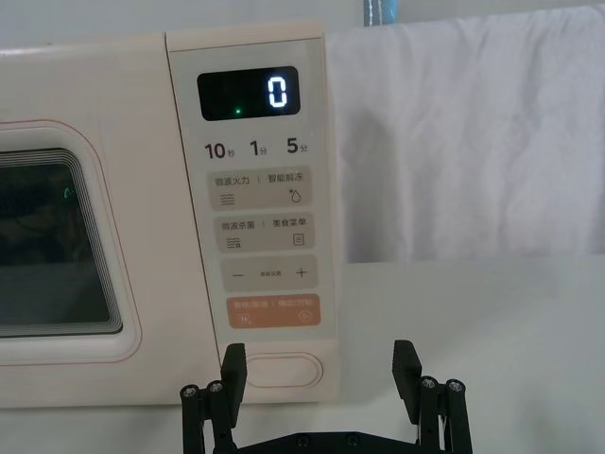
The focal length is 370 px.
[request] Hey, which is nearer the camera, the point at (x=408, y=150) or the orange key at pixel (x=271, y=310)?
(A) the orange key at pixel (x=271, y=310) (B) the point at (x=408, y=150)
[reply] A
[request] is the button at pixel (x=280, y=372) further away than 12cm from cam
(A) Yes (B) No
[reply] A
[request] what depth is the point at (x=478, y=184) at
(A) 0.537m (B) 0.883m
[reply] A
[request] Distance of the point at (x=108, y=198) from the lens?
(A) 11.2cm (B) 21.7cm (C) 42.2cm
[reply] B
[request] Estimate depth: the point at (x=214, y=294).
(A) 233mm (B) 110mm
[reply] A
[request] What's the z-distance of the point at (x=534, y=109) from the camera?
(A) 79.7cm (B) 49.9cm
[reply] B
